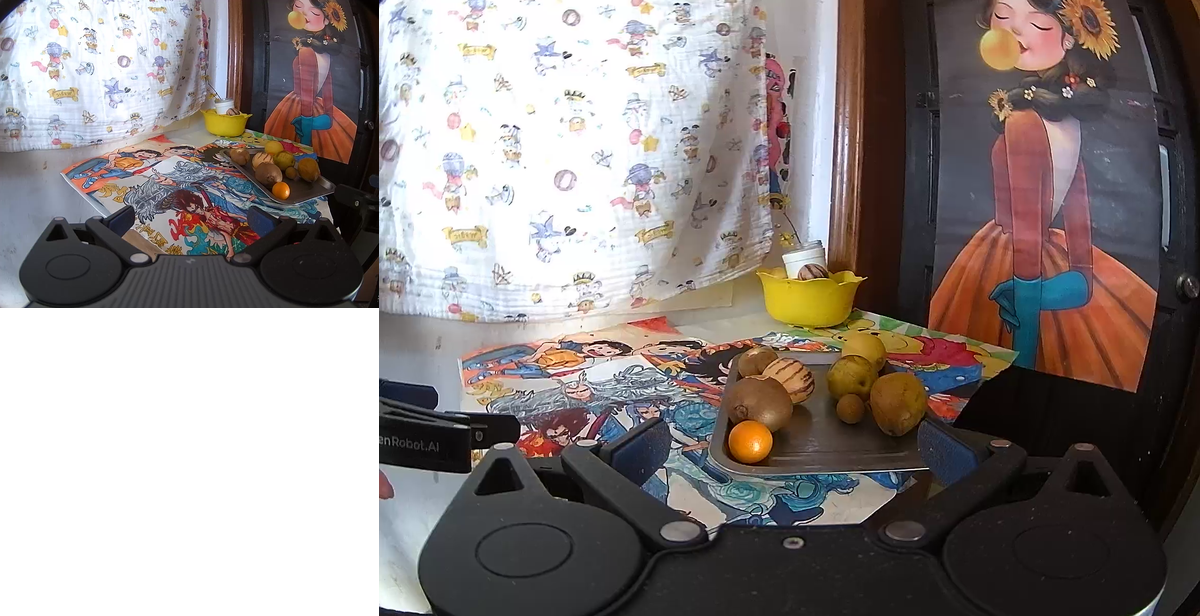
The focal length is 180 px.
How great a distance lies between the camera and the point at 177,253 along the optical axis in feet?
0.561

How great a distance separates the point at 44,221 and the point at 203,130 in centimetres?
71.2

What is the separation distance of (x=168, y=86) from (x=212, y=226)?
433 mm

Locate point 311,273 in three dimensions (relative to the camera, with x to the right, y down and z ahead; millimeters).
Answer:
(42, 38, 42)

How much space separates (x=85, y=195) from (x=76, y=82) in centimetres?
23.6

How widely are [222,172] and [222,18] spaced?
0.837 metres

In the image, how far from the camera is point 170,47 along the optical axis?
449 millimetres

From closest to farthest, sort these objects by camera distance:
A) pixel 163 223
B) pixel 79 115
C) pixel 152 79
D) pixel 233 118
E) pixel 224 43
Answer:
1. pixel 163 223
2. pixel 79 115
3. pixel 152 79
4. pixel 233 118
5. pixel 224 43

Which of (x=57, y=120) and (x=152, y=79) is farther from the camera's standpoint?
(x=152, y=79)

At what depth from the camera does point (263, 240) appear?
70 millimetres

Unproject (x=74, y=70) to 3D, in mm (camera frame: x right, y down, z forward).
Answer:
(-245, -198, 269)

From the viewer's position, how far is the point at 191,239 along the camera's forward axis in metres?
0.194

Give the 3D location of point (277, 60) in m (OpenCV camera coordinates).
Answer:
(0.498, -0.596, 0.791)

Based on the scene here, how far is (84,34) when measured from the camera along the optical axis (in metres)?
0.252

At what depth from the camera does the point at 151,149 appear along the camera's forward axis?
0.520 metres

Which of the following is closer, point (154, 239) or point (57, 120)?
point (154, 239)

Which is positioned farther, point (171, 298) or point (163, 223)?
point (163, 223)

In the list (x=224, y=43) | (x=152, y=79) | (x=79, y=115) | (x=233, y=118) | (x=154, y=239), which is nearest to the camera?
(x=154, y=239)

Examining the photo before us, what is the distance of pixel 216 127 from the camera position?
0.680 metres

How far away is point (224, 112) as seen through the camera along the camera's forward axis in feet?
2.197

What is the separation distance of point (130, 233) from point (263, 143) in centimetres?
62.8

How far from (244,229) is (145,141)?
424 mm

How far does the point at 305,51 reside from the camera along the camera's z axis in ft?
2.229
